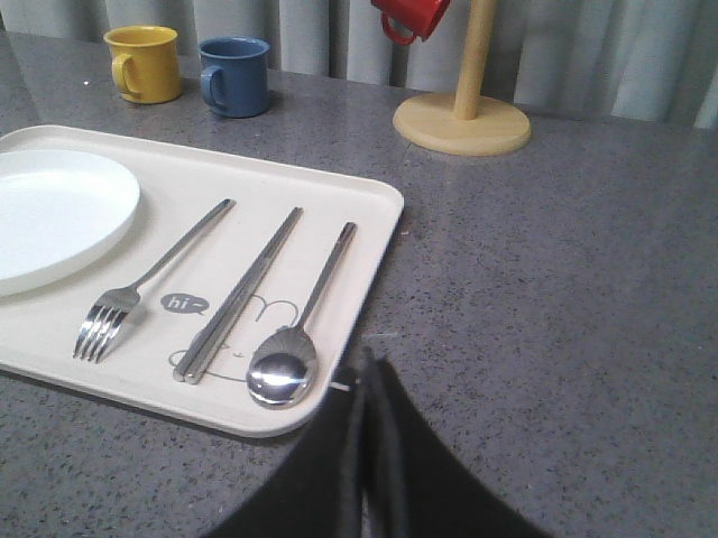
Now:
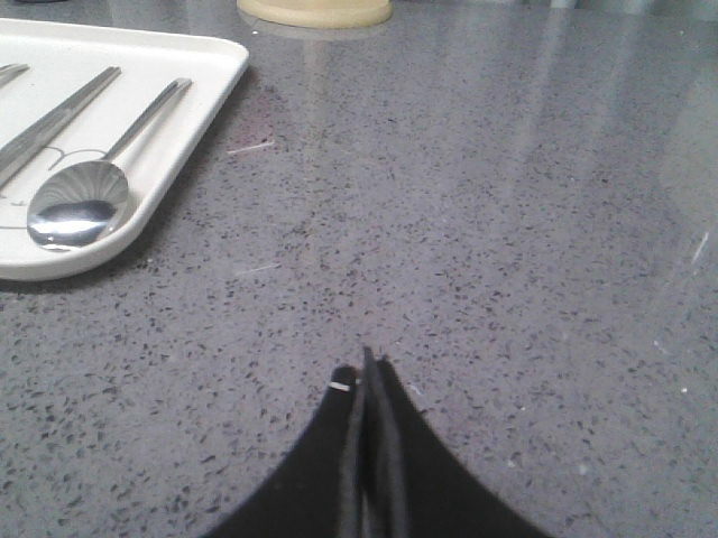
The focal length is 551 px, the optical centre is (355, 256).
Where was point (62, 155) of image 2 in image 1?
[264, 305]
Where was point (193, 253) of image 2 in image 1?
hidden
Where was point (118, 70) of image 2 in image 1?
[301, 210]
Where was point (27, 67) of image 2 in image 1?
[235, 203]
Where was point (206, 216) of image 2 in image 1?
hidden
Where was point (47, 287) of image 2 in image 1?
[261, 441]
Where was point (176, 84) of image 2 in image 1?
[347, 230]
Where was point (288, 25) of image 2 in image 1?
[437, 151]
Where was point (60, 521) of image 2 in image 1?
out of view
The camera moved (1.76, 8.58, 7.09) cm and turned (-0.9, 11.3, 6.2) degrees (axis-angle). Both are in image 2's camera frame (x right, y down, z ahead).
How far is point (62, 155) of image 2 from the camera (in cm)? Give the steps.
Match in image 1: (264, 305)
Lens distortion: small
Corrected for the turn = (264, 305) rotated by (0.9, -11.3, -6.2) degrees = (153, 315)
Disparity in y = 315 - 155 = 160 px
Pixels from centre = 315 - 256 = 59 px
Depth = (focal length × move down - pixels from centre × move ahead) / disparity = (551 × 8.58 - 59 × 7.09) / 160 = (4727.58 - 418.31) / 160 = 4309.27 / 160 = 26.9 cm
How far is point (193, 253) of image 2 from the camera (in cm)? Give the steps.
Match in image 1: hidden, so can't triangulate
Depth ≈ 21.9 cm
